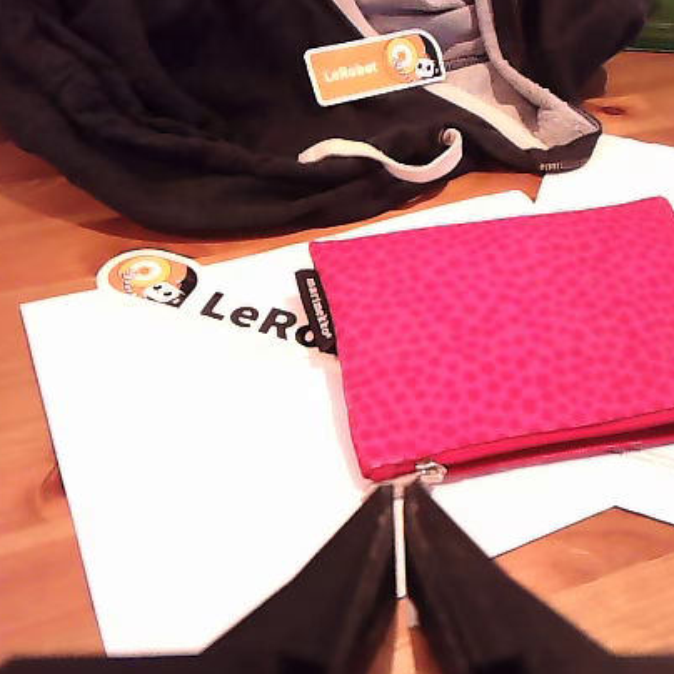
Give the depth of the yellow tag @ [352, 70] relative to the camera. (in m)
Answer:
The yellow tag @ [352, 70] sits about 0.490 metres away.
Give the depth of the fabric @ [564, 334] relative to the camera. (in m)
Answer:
The fabric @ [564, 334] sits about 0.343 metres away.
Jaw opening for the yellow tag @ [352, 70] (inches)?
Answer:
I'd put it at 1.4 inches.
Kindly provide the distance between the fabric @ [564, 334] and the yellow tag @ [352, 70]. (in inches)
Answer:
It's about 9.7 inches.
